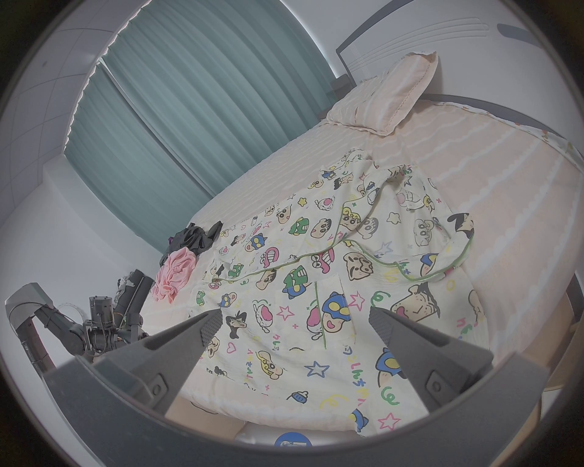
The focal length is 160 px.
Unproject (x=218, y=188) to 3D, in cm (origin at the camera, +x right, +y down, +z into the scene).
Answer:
(-82.1, -51.5, 163.7)

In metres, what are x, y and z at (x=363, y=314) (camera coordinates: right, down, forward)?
(0.081, 0.090, 0.154)

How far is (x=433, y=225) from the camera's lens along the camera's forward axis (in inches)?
6.45

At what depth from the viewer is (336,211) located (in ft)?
0.935

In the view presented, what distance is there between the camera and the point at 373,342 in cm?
13.0

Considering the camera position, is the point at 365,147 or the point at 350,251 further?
the point at 365,147

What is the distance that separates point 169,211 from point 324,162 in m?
2.080

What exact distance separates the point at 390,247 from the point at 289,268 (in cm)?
16.4

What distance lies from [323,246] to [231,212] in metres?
0.591

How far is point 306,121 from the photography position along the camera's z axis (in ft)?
4.403

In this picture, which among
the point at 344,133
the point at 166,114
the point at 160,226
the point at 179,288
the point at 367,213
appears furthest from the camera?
the point at 160,226

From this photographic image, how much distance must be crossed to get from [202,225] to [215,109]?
1.133 m

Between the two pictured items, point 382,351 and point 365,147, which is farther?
point 365,147

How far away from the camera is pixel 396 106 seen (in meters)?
0.368

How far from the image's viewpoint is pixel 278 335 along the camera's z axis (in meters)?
0.198

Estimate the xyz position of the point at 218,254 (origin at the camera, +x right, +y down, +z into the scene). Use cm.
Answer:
(-23.1, 6.6, 47.1)

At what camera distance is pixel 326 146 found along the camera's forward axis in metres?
0.584

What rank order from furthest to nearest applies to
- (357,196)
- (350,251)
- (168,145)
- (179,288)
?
(168,145) → (179,288) → (357,196) → (350,251)

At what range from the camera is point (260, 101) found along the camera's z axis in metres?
1.161

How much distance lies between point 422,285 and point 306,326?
5.75 inches

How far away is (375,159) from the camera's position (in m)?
0.340

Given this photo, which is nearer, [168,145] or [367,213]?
[367,213]

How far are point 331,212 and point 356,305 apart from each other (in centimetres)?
18.3
